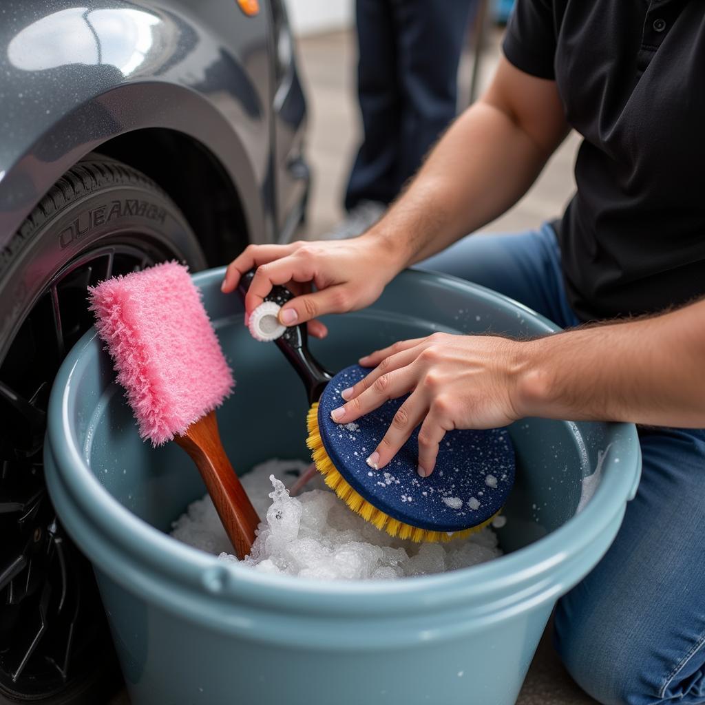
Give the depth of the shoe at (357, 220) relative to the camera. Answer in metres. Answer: 2.27m
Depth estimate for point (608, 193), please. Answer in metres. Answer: 1.26m
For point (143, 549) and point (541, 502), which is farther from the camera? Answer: point (541, 502)
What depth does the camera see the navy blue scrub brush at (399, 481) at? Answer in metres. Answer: 1.10m
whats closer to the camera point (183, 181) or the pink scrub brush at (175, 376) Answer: the pink scrub brush at (175, 376)
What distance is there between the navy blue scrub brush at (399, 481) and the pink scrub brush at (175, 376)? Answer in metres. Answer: 0.25m
